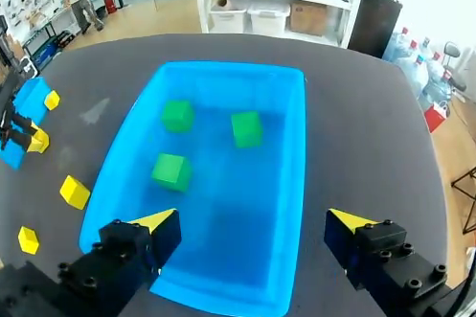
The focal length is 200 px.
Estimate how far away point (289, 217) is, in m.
0.129
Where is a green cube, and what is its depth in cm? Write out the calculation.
Pixel: (246, 124)
Endpoints: (245, 112), (250, 147)
Size in the image = sqrt((250 - 245)^2 + (147 - 112)^2) = 35 px
Actual size ≈ 3.9 cm
Distance = focal length * actual size / size in the image = 200 * 3.9 / 35 = 22.3 cm
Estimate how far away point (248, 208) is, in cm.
19.6
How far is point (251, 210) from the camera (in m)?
0.195
